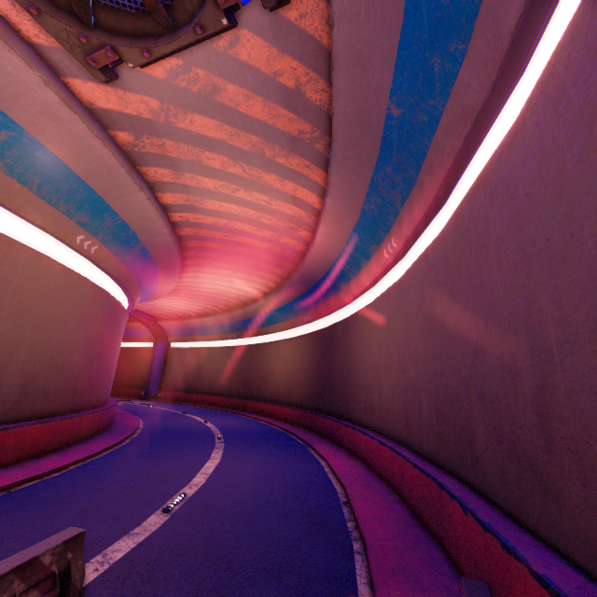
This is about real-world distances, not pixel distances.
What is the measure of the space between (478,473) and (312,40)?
35.3 feet

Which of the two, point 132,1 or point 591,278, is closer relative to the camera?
point 591,278

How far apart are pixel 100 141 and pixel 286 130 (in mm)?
6467

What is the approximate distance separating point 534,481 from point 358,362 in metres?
12.5

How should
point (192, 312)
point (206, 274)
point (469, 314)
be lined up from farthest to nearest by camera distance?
point (192, 312), point (206, 274), point (469, 314)

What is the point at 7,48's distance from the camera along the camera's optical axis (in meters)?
7.48

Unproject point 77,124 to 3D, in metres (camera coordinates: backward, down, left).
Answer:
(-9.59, -5.59, 7.09)

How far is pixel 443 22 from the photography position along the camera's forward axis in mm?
5527

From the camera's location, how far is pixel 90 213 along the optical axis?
12.8m

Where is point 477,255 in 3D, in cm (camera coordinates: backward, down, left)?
(-632, -92, -378)

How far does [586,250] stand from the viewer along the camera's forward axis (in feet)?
11.3

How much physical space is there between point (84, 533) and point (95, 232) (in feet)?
41.2

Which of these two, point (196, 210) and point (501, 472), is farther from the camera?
point (196, 210)

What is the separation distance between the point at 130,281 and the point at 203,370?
2555cm

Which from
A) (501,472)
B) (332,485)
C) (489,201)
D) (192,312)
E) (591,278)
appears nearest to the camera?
(591,278)

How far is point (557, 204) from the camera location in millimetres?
3963

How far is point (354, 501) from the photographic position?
8758 millimetres

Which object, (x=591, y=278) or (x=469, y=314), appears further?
(x=469, y=314)

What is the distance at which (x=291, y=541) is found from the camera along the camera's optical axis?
6.60 meters

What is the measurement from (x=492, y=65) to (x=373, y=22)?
9.15 feet

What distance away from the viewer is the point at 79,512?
24.3 feet

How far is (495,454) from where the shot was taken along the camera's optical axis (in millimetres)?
5441

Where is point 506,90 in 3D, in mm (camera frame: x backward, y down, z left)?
(-5332, -3724, -3707)
